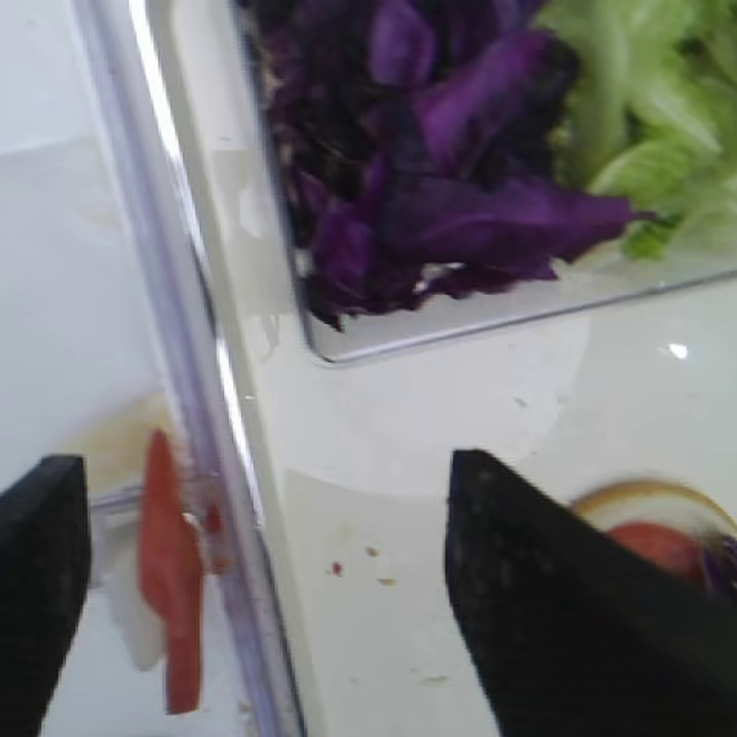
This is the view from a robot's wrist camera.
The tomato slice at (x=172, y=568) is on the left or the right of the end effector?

left

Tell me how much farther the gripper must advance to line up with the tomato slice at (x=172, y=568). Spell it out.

nine centimetres

